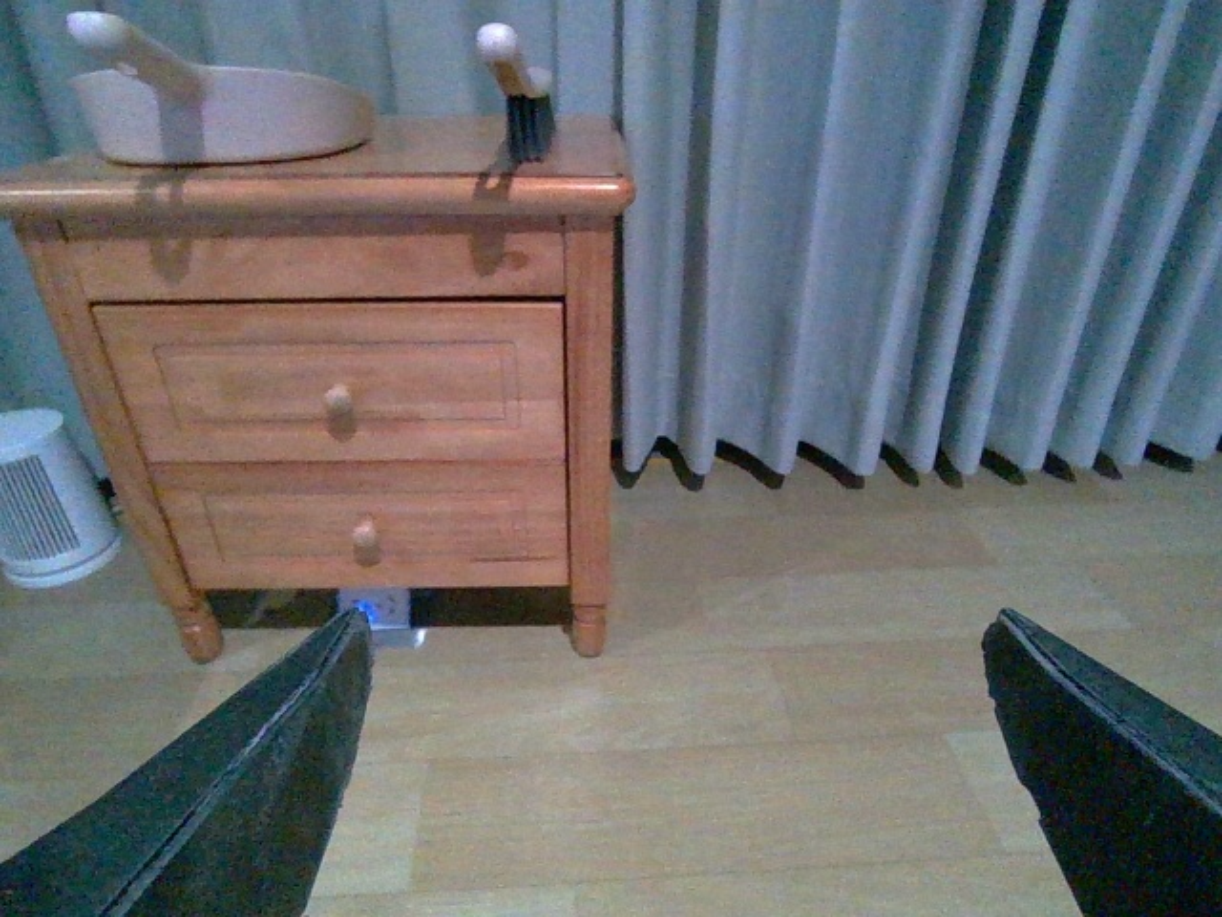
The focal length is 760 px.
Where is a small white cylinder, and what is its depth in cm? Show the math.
Position in the image: (58, 524)
Edges: (60, 415), (60, 583)
Size in the image = 583 - 415 = 168 px
True size ≈ 21.2 cm
Depth = focal length * true size / size in the image = 760 * 21.2 / 168 = 95.9 cm
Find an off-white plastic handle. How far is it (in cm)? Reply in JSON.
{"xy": [104, 33], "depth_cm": 50.3}
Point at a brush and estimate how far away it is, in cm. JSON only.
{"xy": [524, 85], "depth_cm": 59.9}
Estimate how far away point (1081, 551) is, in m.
1.071
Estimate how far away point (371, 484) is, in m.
0.710
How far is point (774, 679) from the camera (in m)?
0.847
